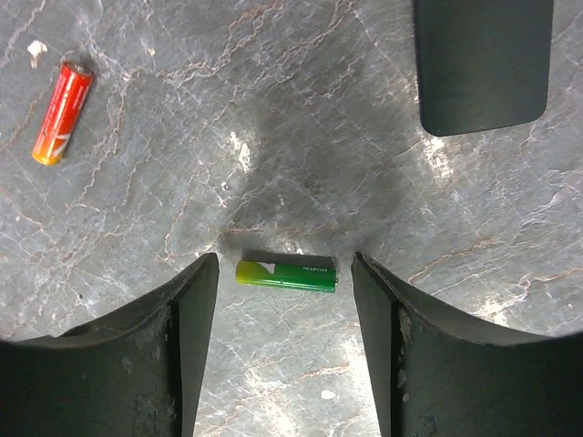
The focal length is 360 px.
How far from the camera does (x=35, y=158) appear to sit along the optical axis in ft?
0.470

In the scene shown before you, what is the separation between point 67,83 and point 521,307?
0.201m

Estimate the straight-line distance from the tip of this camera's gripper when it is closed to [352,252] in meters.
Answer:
0.029

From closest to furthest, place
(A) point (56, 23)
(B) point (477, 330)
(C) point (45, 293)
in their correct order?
(B) point (477, 330) → (A) point (56, 23) → (C) point (45, 293)

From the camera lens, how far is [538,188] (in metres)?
0.130

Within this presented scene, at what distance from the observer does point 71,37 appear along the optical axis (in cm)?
13.2

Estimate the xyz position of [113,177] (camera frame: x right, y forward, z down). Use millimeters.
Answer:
(-76, 153, -18)

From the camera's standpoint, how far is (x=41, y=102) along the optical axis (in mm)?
144

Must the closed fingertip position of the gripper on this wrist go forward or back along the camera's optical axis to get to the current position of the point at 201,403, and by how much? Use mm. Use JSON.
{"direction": "forward", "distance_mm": 55}

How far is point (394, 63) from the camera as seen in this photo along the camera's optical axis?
12.0 cm

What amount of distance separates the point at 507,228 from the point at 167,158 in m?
0.138

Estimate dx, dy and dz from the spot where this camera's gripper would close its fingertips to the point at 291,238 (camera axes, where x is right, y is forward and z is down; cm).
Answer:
(0.3, 0.3, -1.0)

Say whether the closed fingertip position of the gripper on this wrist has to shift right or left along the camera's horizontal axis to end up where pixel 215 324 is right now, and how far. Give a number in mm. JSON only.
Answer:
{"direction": "left", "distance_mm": 35}

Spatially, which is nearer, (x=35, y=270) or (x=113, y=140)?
(x=113, y=140)

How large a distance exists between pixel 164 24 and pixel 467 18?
0.101 m

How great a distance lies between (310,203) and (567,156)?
0.307ft

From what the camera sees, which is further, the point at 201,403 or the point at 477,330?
the point at 201,403

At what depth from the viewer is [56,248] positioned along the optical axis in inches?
6.82

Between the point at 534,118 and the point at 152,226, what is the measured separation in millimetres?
154

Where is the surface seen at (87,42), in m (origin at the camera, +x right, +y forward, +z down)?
(-0.075, 0.132, -0.066)

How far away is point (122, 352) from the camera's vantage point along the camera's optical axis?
6.3 centimetres

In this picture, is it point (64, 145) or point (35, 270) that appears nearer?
point (64, 145)

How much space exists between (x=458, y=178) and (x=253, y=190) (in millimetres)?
79

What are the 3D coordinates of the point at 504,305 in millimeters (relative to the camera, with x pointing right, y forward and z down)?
(92, 151, 37)

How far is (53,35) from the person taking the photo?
13.2 centimetres

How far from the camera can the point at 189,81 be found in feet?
0.434

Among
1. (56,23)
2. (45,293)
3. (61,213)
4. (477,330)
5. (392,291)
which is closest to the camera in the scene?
(477,330)
